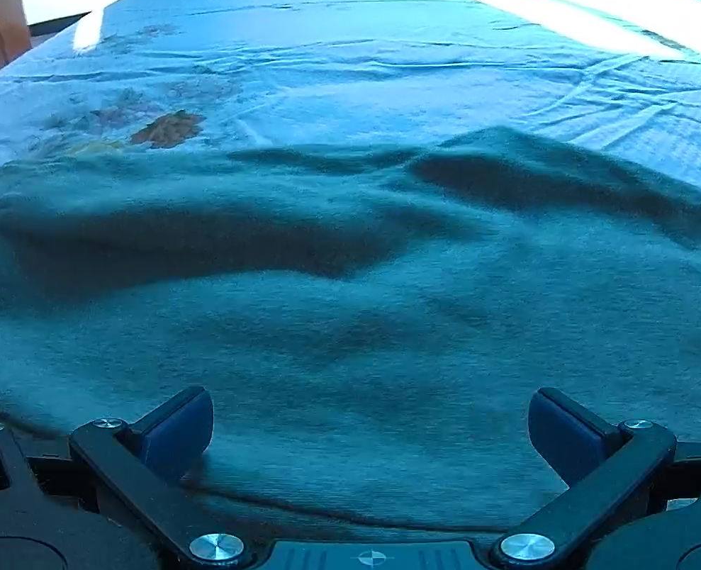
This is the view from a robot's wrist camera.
So how far away from us is point (673, 288) in this picture, in mm? 211 millimetres from the camera.
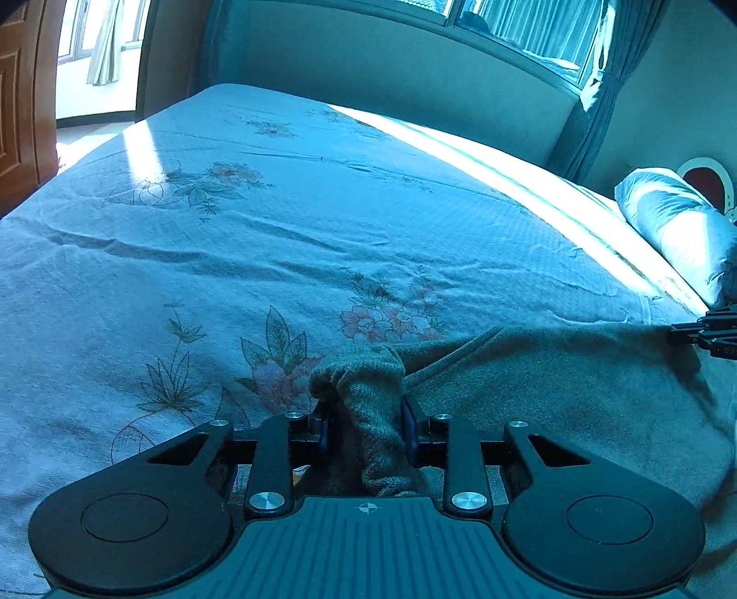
So how far away from us is point (387, 45) in this picture, in mm? 1042 millimetres from the camera.
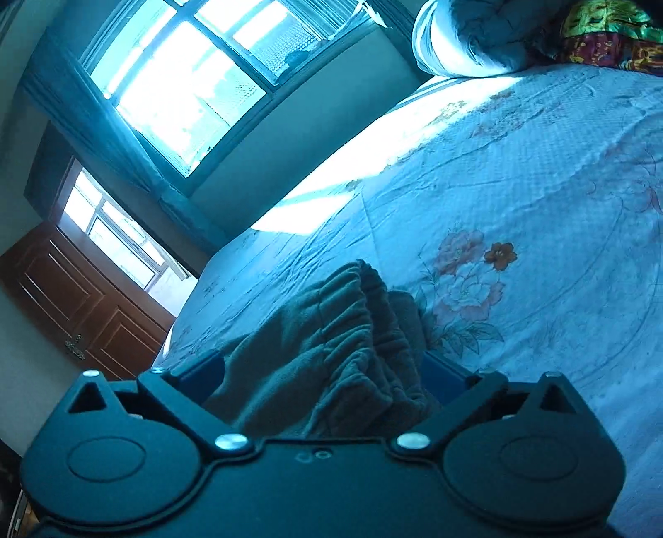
So how far away from us is point (448, 456) in this picture, in mm? 50 millimetres from the camera.
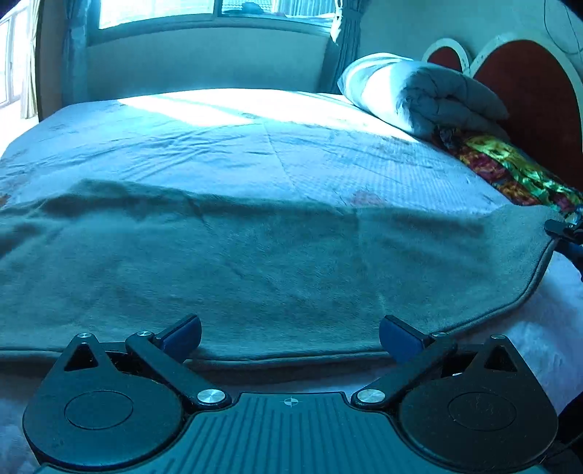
So how far away from us is point (231, 35) in this picture, in mm? 1224 millimetres from the camera.
